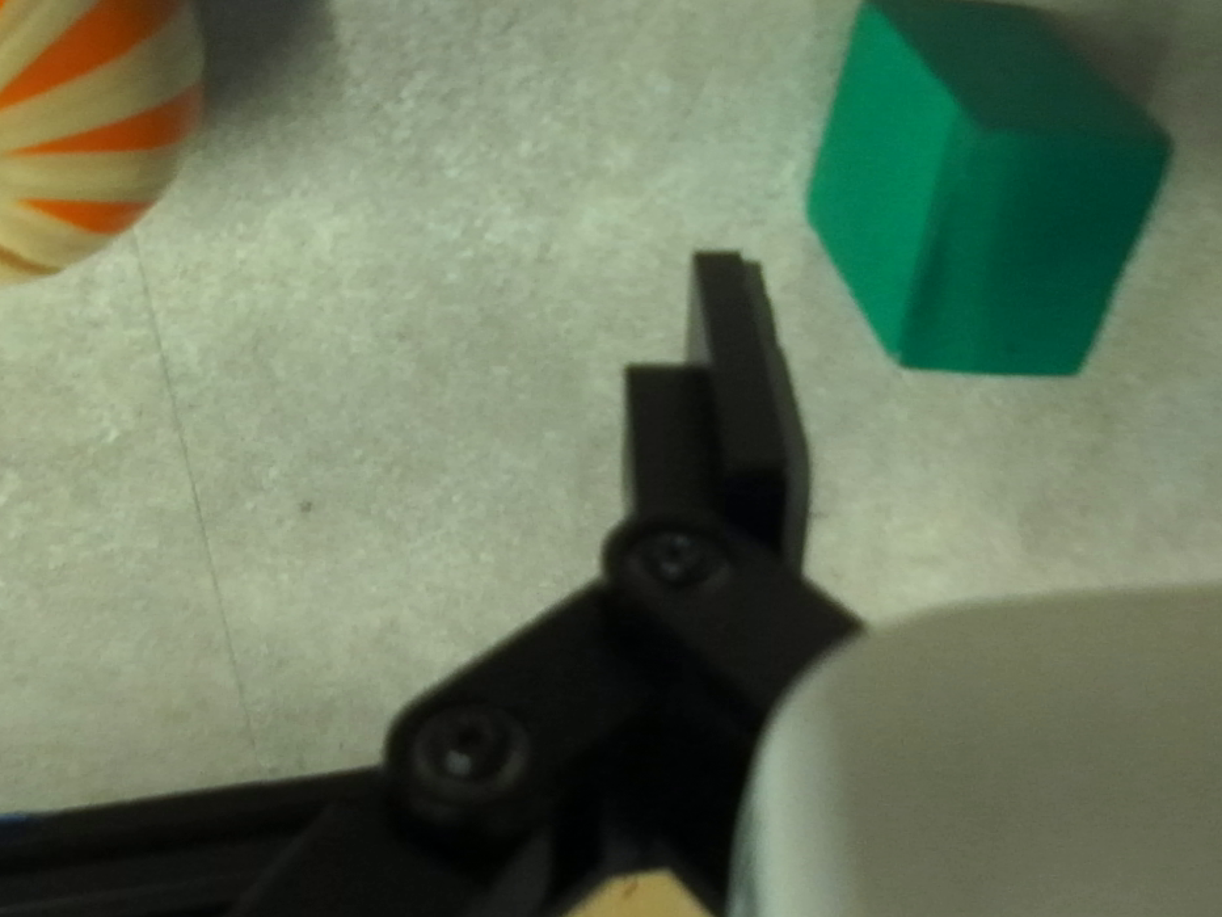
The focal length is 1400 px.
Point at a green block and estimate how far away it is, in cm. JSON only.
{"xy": [989, 154], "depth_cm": 16.7}
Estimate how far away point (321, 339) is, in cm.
21.5
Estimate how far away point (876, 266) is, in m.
0.187
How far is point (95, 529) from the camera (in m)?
0.230
